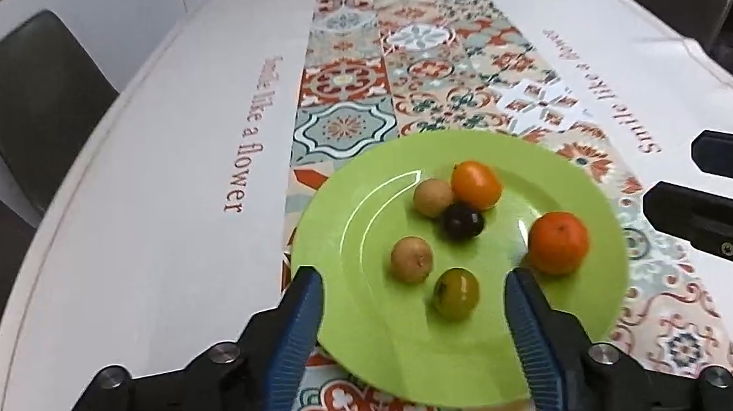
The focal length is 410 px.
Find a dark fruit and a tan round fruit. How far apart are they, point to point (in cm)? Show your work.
Dark fruit: at (460, 222), depth: about 26.3 cm
Tan round fruit: at (412, 255), depth: about 24.0 cm
Offset in the image plane: about 3.5 cm
Depth offset = 26.3 - 24.0 = 2.3 cm
Distance = sqrt(offset in the image plane^2 + depth offset^2) = sqrt(3.5^2 + 2.3^2) = 4.2 cm
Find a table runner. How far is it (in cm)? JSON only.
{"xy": [409, 48], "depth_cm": 50.1}
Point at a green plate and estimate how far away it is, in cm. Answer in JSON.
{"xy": [383, 330], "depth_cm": 22.2}
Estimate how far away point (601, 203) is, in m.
0.271
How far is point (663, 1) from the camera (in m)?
0.597
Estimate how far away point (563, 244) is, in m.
0.231
